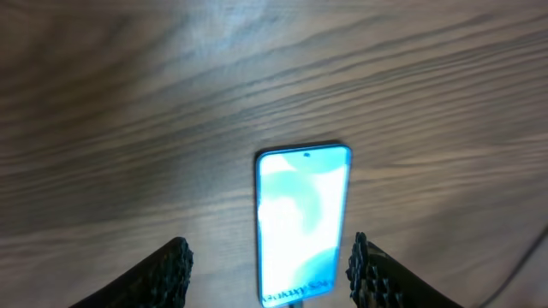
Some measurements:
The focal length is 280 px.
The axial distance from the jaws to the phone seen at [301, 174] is 11.1 centimeters.
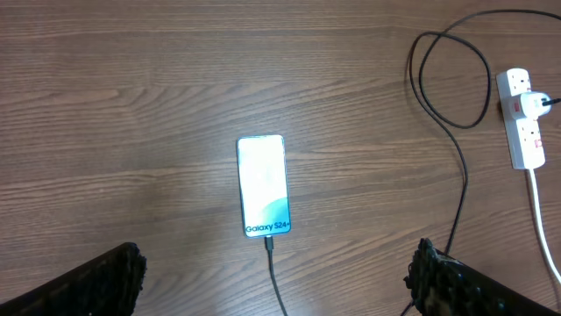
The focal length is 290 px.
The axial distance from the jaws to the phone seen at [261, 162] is 33.5 centimeters.
